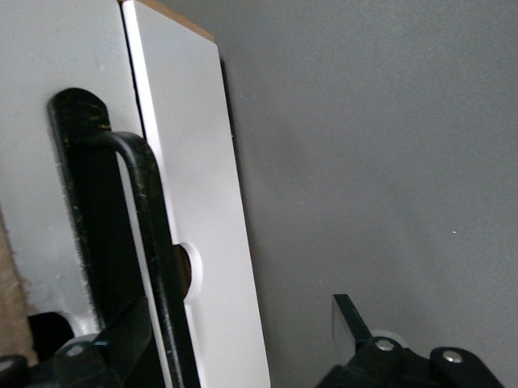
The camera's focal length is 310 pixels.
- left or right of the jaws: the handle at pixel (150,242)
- left
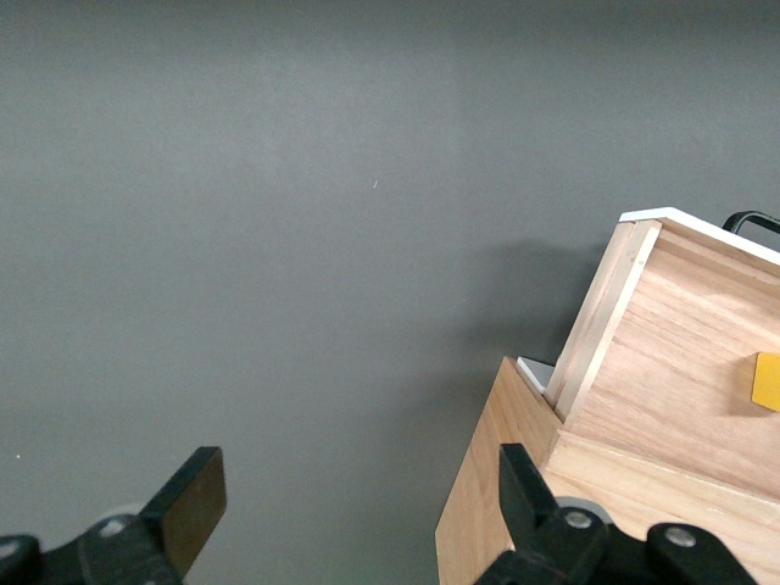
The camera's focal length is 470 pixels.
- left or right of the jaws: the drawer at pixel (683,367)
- right
